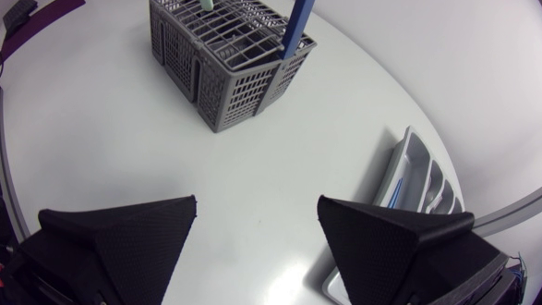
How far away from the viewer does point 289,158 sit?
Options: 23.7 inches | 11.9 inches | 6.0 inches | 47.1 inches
11.9 inches
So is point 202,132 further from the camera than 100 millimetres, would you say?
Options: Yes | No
Yes
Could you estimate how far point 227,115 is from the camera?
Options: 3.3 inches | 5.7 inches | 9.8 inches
9.8 inches
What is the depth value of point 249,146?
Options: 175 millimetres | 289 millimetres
289 millimetres
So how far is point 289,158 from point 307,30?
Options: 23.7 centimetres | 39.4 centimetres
39.4 centimetres
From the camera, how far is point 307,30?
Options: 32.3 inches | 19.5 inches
19.5 inches
